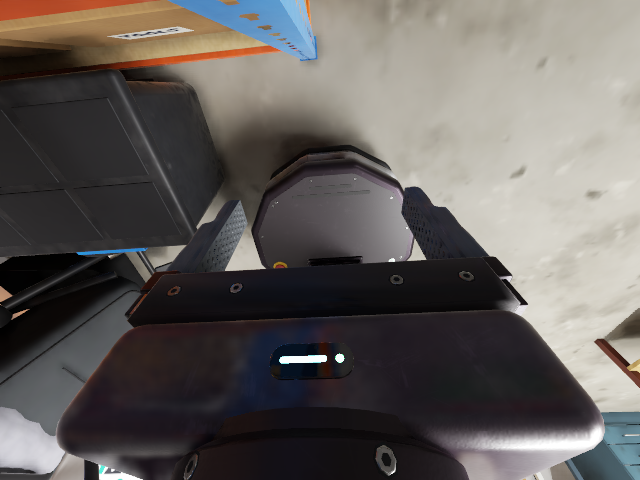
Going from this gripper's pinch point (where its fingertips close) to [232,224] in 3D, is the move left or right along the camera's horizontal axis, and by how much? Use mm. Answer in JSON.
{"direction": "left", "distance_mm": 56}

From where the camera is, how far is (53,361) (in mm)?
586

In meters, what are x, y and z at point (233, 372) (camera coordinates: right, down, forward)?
(-0.019, 0.030, 0.052)

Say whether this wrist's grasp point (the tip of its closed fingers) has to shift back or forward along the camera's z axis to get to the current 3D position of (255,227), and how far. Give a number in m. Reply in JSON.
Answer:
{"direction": "forward", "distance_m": 0.534}

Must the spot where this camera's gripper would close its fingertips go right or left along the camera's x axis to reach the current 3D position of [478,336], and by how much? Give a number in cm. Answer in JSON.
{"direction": "right", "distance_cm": 3.6}

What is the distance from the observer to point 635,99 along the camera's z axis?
712 mm

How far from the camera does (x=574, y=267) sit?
44.48 inches

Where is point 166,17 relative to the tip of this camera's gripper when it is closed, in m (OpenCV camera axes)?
(-0.250, -0.336, 0.211)

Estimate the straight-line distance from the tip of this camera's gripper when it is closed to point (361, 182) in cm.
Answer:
47.4

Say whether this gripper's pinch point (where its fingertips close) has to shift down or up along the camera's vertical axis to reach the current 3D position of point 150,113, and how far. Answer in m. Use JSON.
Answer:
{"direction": "up", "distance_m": 0.249}

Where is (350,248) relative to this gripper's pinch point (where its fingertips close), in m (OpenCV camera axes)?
(0.096, 0.051, 0.575)

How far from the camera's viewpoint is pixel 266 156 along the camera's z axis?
2.704ft

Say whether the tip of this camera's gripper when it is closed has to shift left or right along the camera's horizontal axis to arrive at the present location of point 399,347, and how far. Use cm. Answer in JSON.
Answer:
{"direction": "right", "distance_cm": 1.7}

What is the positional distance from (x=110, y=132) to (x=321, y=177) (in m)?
0.440

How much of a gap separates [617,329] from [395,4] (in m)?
2.190

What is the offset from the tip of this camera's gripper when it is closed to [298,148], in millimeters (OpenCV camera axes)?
(-76, -296, 645)

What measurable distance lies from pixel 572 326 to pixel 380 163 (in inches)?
67.33

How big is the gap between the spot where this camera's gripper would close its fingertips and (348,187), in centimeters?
47.2

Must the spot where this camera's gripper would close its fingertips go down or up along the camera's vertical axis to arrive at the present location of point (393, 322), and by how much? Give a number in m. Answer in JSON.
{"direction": "down", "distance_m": 0.045}

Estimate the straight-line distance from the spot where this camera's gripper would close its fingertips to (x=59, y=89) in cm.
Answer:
58.0
